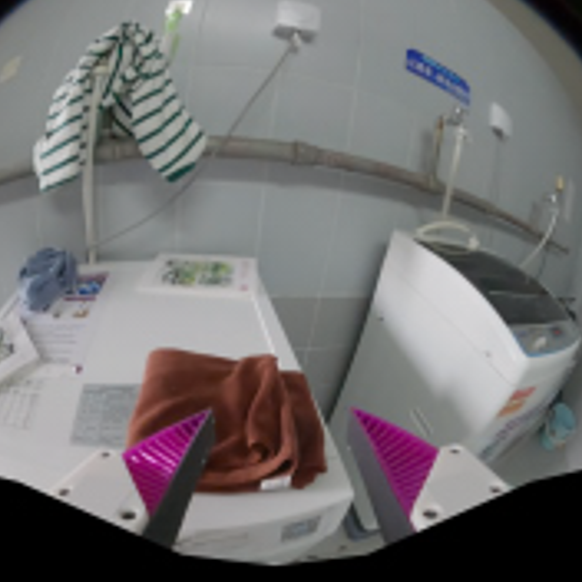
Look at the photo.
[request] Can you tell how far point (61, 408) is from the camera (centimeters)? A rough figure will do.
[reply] 24
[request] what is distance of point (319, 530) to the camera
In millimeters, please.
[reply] 231
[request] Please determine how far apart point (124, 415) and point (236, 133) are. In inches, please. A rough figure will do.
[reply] 23
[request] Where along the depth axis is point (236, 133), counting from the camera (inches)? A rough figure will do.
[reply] 23
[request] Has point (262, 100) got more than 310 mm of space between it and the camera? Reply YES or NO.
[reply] YES.
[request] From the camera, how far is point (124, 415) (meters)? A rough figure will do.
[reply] 0.27
